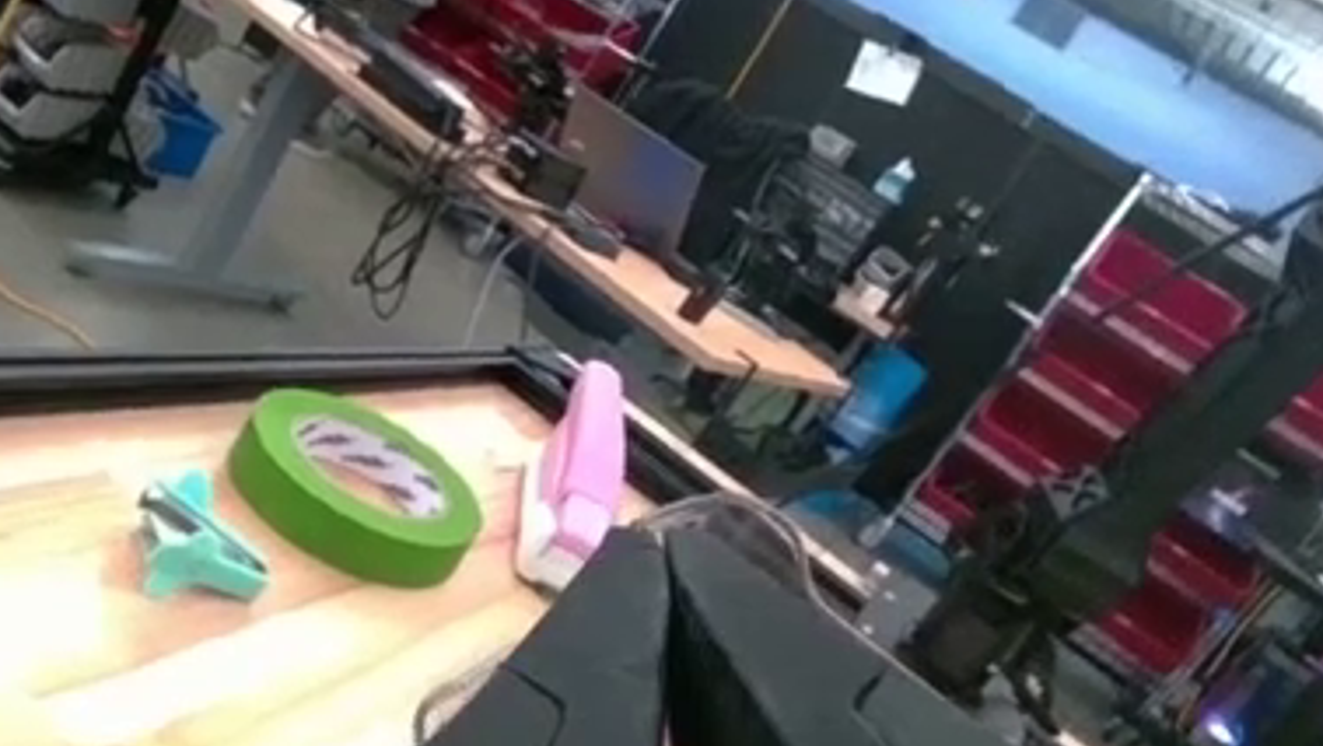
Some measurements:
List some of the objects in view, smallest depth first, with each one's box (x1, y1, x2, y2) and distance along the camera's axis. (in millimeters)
teal clip: [140, 469, 270, 602]; 407 mm
green tape roll: [228, 389, 483, 588]; 504 mm
pink plastic object: [514, 361, 626, 592]; 581 mm
computer monitor: [560, 88, 704, 259]; 2341 mm
blue plastic bin: [147, 74, 224, 179]; 3503 mm
blue plastic bin: [830, 343, 928, 459]; 4573 mm

